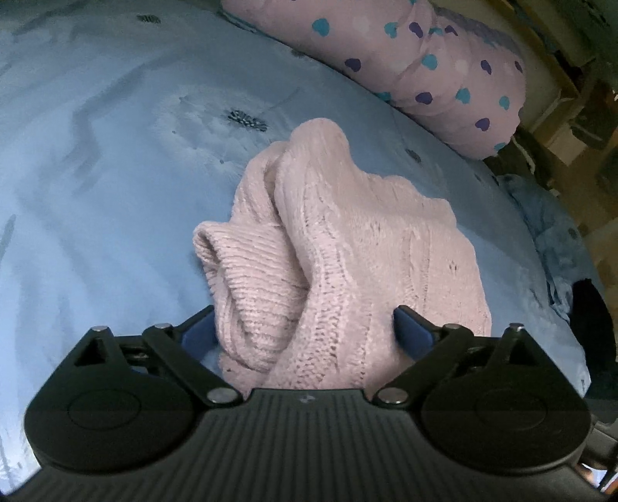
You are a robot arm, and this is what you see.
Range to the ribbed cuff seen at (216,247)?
About 0.137 m.
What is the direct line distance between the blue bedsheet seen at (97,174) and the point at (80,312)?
About 0.103 m.
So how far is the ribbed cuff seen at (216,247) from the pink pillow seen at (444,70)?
About 0.678 m.
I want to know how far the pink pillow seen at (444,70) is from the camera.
About 0.535 m.
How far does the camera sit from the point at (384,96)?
About 0.636 m.
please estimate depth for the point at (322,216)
About 0.140 m.
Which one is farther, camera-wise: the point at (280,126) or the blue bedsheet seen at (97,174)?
The point at (280,126).
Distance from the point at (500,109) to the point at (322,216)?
About 0.743 m.
